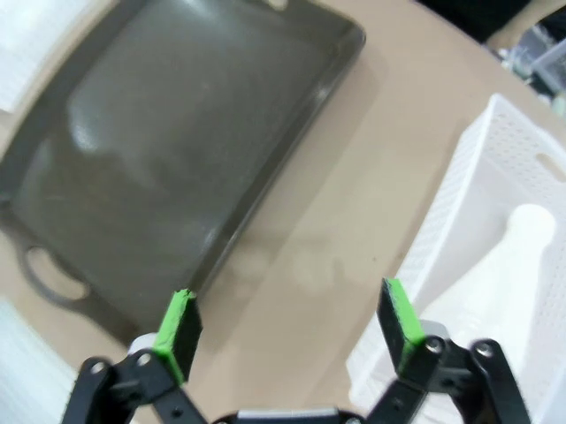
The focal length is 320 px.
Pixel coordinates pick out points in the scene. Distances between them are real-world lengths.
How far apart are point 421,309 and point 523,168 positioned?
0.635 ft

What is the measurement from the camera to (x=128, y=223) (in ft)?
0.92

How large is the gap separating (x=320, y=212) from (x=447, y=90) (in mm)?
208

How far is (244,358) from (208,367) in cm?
3.6

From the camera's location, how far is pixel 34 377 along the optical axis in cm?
26.1

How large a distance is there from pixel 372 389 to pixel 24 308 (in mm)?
371

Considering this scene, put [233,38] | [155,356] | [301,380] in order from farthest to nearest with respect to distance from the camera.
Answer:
[233,38]
[301,380]
[155,356]

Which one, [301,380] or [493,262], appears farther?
[301,380]

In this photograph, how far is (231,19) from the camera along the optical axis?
30.6 cm

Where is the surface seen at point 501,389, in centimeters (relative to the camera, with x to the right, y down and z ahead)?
(5.9, 4.6, 6.4)

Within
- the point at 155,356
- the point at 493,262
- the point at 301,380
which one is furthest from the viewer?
the point at 301,380

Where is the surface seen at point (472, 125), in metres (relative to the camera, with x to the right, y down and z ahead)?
(0.187, -0.094, 0.271)

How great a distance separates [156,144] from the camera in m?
0.29

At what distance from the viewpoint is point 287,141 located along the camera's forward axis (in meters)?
0.29

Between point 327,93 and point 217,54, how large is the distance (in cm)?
12.3

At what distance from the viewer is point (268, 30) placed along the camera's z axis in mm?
306

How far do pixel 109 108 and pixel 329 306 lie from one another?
300mm

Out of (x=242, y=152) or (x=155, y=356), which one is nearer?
(x=155, y=356)

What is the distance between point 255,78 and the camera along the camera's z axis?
29.9 centimetres

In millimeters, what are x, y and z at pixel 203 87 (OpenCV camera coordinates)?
(-80, -132, 296)

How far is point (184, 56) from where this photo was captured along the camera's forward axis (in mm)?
299

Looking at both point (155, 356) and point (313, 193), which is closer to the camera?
point (155, 356)

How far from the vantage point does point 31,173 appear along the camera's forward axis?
280 millimetres
